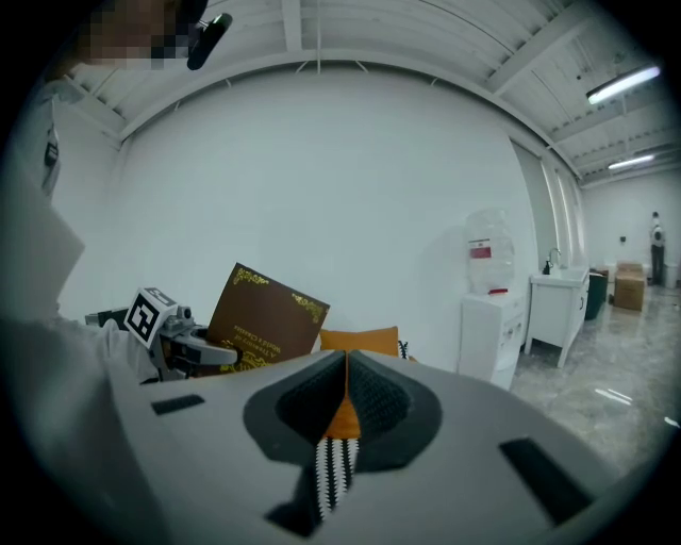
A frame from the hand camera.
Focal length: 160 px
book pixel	<261, 318>
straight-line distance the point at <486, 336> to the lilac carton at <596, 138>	Not in frame
